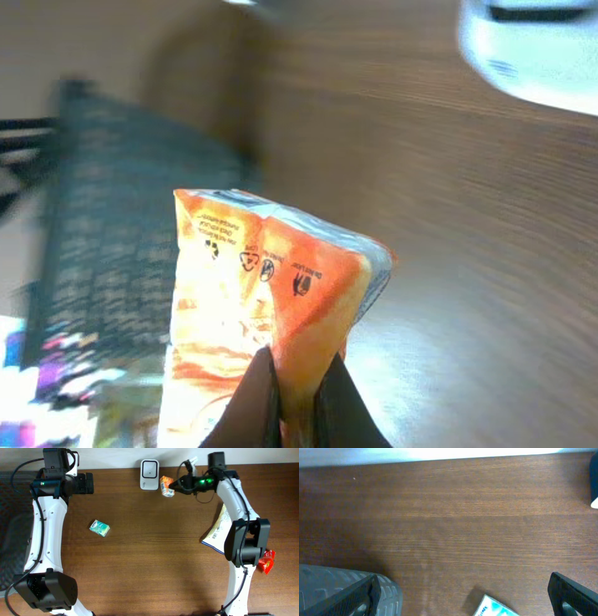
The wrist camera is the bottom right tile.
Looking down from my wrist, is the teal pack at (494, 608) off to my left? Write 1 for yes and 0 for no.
0
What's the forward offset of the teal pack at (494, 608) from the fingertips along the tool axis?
About 13.1 centimeters
